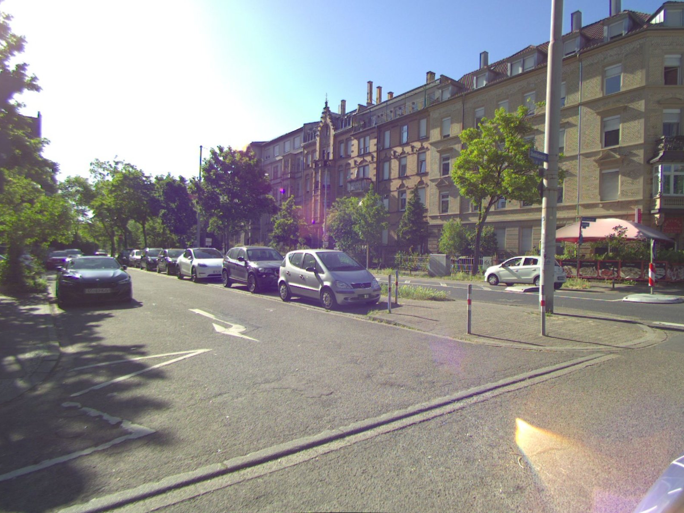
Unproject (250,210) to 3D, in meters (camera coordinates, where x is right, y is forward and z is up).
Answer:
(-5.86, 27.18, 2.85)

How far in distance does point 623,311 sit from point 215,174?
22.0 metres

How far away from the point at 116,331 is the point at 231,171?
20036 mm

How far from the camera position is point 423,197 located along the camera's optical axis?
43.6 metres

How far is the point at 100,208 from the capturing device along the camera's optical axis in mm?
45961

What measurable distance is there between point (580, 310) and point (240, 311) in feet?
27.4

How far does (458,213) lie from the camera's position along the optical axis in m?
39.5

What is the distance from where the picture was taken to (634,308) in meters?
11.0

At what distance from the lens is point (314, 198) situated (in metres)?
57.5

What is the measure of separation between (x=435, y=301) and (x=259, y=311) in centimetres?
490

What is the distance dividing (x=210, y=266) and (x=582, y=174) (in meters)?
26.5

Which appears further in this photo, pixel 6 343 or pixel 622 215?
pixel 622 215

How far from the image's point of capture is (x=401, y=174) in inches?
1816

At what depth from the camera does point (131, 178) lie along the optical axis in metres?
44.7

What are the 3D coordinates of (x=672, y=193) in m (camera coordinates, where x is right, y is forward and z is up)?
(20.61, 26.22, 3.81)

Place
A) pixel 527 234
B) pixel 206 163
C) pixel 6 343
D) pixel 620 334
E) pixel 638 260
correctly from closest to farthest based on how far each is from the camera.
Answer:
1. pixel 6 343
2. pixel 620 334
3. pixel 638 260
4. pixel 206 163
5. pixel 527 234

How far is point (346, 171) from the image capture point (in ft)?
179

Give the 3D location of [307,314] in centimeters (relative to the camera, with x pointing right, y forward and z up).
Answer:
(-83, 1033, -136)

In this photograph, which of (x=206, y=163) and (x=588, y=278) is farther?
(x=206, y=163)

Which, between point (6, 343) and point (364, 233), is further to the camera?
point (364, 233)

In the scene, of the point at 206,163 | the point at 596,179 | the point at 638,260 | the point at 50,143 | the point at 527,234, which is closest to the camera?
the point at 50,143

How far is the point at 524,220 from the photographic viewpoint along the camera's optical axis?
34.2 metres

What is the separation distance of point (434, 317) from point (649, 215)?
25385 mm
